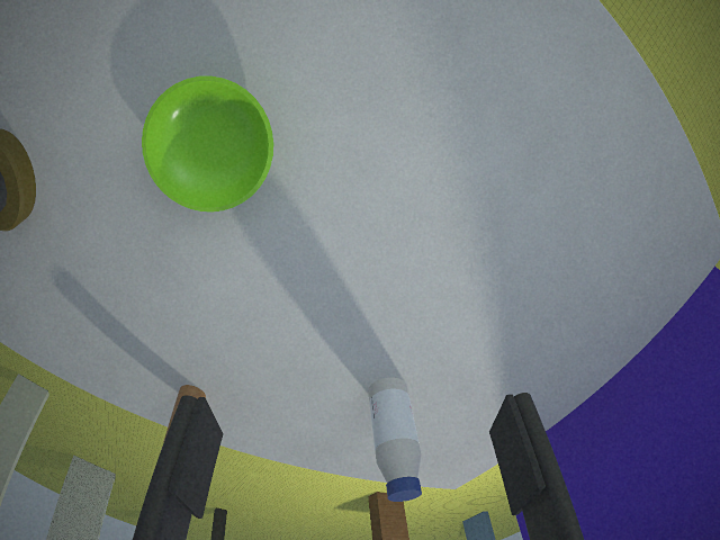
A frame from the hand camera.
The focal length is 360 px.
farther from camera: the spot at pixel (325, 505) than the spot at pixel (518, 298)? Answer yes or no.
Yes.
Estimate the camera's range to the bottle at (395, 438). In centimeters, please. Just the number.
29.3
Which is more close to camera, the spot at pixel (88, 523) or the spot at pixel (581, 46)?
spot at pixel (581, 46)
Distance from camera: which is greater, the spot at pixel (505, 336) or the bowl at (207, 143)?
spot at pixel (505, 336)
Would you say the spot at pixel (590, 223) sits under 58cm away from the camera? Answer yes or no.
Yes.
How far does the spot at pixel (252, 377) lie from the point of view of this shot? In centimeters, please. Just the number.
33.9
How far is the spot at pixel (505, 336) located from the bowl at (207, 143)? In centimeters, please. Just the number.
31.6
